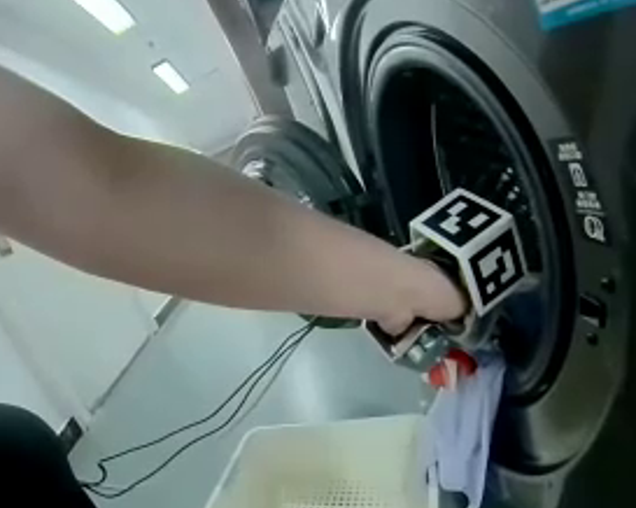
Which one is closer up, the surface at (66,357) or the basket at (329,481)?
the basket at (329,481)

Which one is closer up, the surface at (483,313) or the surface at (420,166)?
the surface at (483,313)

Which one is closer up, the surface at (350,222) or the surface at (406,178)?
the surface at (406,178)

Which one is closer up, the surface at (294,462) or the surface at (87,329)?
the surface at (294,462)

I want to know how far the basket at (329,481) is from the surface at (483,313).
about 49.2 cm

